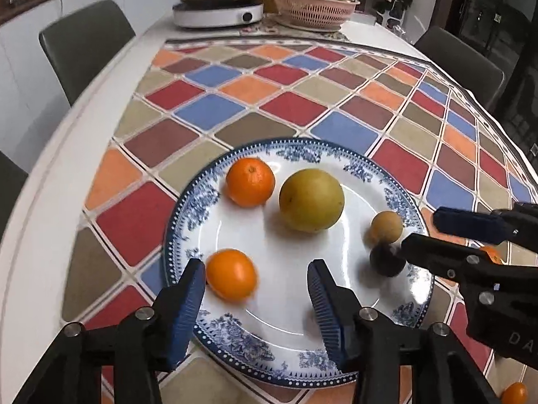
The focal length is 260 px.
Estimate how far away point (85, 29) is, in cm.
48.7
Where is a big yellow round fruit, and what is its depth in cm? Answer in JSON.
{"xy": [311, 199], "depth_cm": 17.3}
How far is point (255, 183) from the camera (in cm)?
19.3
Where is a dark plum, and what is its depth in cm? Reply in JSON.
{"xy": [386, 260], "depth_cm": 16.2}
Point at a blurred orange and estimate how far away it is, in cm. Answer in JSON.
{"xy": [231, 274], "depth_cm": 15.5}
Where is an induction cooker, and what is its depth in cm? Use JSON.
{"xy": [217, 14], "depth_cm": 48.5}
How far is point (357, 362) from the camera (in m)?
0.062
